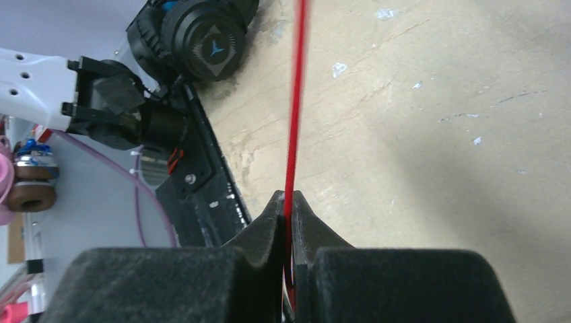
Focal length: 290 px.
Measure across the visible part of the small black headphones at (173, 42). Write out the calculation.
True span: about 14.3 cm
Endpoints: (128, 42), (245, 42)
Apparent span = 245 - 128 = 117 px
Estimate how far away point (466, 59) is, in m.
0.249
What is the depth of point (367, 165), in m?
0.282
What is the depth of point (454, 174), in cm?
24.1
